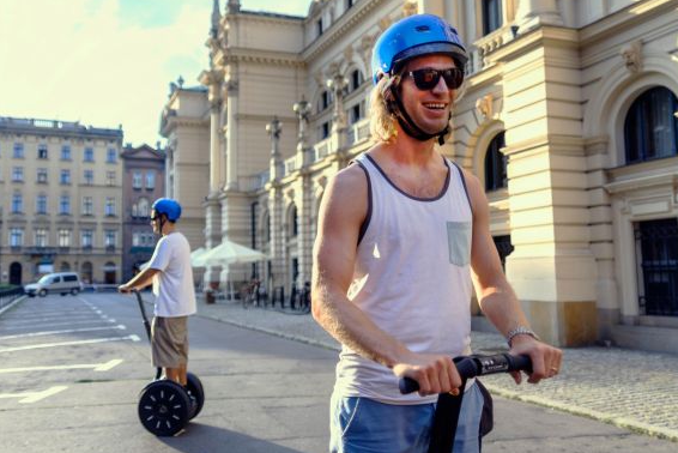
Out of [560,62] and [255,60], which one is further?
[255,60]

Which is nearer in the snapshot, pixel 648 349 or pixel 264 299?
pixel 648 349

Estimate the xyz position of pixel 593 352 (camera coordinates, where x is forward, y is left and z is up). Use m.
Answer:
(11.95, -4.44, -2.22)

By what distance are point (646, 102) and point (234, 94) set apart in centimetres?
2699

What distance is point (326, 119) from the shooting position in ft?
110

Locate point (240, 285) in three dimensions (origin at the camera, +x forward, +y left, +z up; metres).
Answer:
(35.25, 5.54, -3.29)

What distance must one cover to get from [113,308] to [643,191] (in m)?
22.9

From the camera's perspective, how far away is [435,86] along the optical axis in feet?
6.58

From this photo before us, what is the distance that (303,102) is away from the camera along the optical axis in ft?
85.6

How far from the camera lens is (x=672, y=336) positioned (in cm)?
1189

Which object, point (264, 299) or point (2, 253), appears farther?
point (2, 253)

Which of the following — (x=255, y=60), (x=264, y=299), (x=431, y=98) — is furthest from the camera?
(x=255, y=60)

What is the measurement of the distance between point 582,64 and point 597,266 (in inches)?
163

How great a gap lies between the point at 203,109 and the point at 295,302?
26023 millimetres

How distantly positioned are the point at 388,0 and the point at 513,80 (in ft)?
46.4

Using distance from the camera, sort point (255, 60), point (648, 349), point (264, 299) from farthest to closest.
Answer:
point (255, 60) > point (264, 299) > point (648, 349)

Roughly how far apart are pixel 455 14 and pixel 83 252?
194 ft

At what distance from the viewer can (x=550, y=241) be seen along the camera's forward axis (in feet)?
43.3

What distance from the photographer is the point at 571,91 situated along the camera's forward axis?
44.9 ft

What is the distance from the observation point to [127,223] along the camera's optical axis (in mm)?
70741

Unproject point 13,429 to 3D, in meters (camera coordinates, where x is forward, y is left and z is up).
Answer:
(5.74, 3.06, -1.91)

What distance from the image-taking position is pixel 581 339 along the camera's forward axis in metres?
12.9

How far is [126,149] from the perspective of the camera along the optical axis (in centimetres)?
7293
